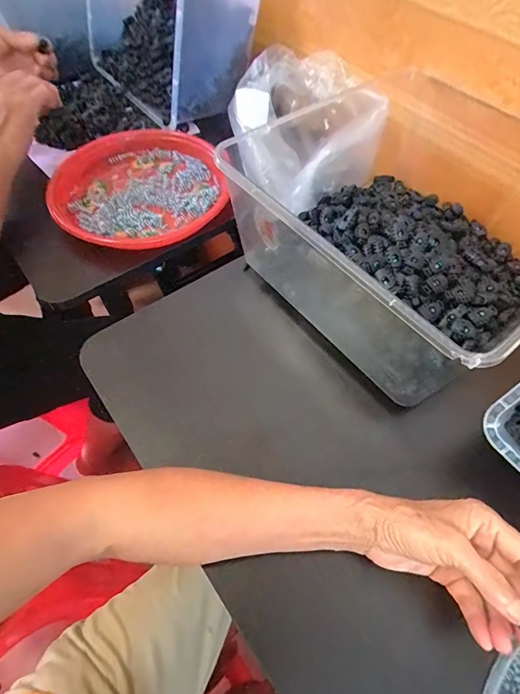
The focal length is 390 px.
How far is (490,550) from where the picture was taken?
27.9 cm

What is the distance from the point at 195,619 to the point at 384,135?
2.124 feet

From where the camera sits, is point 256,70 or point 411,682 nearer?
point 411,682

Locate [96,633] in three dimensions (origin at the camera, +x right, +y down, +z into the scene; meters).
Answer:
(-0.192, 0.334, 0.454)

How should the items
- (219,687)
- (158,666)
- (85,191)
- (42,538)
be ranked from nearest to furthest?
(42,538)
(158,666)
(85,191)
(219,687)

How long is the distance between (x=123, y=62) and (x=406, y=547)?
83.0 centimetres

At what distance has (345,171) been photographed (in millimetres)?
502

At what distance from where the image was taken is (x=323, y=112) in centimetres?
56.3

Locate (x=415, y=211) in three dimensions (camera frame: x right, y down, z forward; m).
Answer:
(0.190, -0.165, 0.475)

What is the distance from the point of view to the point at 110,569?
0.750m

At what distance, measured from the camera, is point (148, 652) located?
1.442 feet

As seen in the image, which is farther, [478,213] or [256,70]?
[256,70]

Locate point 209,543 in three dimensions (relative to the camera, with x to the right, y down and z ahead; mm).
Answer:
(-37, 142, 282)

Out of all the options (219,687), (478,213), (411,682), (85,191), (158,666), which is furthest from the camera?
(219,687)

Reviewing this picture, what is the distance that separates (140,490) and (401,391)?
23.8 centimetres

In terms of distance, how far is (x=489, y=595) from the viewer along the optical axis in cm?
24.5

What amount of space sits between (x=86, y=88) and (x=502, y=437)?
0.849m

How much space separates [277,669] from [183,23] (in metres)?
0.713

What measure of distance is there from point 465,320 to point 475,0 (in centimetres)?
32.6

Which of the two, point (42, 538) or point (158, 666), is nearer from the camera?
point (42, 538)

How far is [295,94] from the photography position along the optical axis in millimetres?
610

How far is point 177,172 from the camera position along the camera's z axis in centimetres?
56.5

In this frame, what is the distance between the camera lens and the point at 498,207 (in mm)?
463
